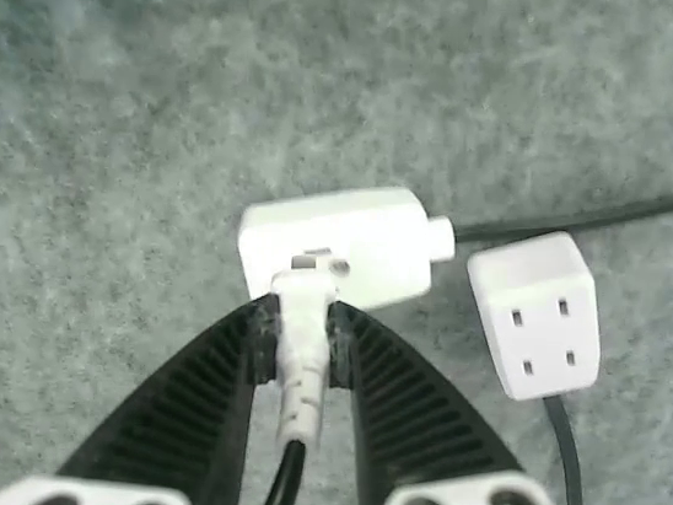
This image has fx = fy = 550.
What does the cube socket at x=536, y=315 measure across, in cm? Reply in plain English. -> In reality, the cube socket at x=536, y=315 is 3.0cm wide.
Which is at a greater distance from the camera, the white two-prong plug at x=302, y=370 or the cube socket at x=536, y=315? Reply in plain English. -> Of the white two-prong plug at x=302, y=370 and the cube socket at x=536, y=315, the one farther from the camera is the cube socket.
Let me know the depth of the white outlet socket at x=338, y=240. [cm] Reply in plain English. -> The z-distance from the camera to the white outlet socket at x=338, y=240 is 14.4cm.
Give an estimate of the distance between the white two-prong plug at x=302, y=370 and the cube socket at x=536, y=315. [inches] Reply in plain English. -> Going straight from the white two-prong plug at x=302, y=370 to the cube socket at x=536, y=315 covers 2.7in.
